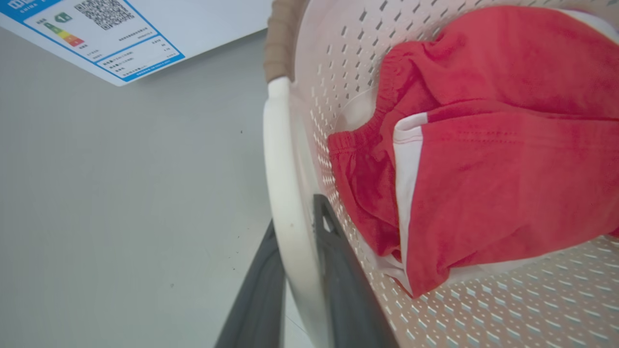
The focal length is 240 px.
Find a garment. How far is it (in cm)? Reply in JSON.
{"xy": [497, 161], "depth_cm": 14.3}
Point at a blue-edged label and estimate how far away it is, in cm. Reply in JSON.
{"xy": [99, 28], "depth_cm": 16.5}
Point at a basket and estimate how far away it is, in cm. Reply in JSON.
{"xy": [544, 305], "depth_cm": 14.9}
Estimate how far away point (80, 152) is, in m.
0.26
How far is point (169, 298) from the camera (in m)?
0.24
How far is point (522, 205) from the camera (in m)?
0.14
